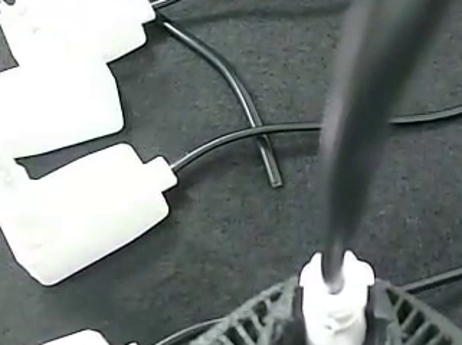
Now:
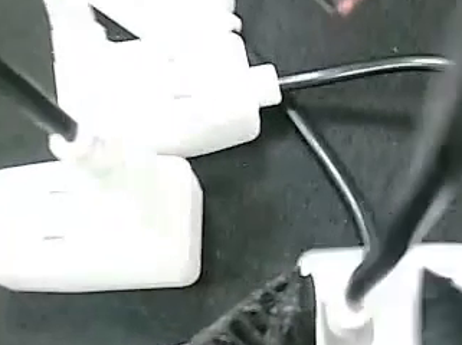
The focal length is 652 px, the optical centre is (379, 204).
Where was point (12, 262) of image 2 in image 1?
[0, 133]
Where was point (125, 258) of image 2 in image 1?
[72, 107]
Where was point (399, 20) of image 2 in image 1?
out of view
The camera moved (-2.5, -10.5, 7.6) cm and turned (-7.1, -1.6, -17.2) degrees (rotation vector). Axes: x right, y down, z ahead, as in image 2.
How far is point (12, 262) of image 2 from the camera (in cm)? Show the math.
Same point in image 1: (0, 133)
Lens distortion: small
Corrected for the turn = (0, 133) rotated by (7.1, 1.6, 17.2) degrees = (63, -57)
Parallax in y = -57 - 262 = -319 px
Pixels from centre = -57 - 204 = -261 px
Depth = (focal length * move down - pixels from centre * move ahead) / parallax = (652 * (-10.5) - (-261) * 7.6) / (-319) = (-6846 - (-1983.6)) / (-319) = -4862.4 / (-319) = 15.2 cm
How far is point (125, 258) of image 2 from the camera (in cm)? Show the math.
Same point in image 1: (72, 107)
Lens distortion: small
Corrected for the turn = (72, 107) rotated by (7.1, 1.6, 17.2) degrees = (139, -62)
Parallax in y = -62 - 258 = -320 px
Pixels from centre = -62 - 204 = -266 px
Depth = (focal length * move down - pixels from centre * move ahead) / parallax = (652 * (-10.5) - (-266) * 7.6) / (-320) = (-6846 - (-2021.6)) / (-320) = -4824.4 / (-320) = 15.1 cm
